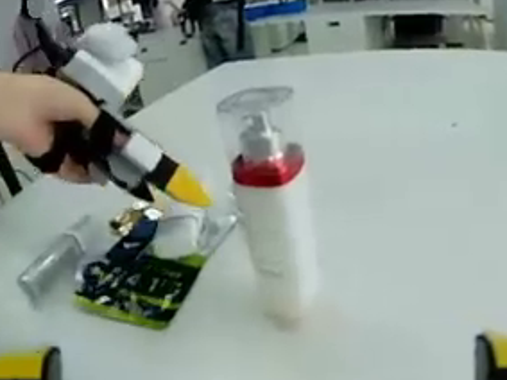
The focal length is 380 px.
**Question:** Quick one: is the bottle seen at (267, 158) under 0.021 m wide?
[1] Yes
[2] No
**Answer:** [2] No

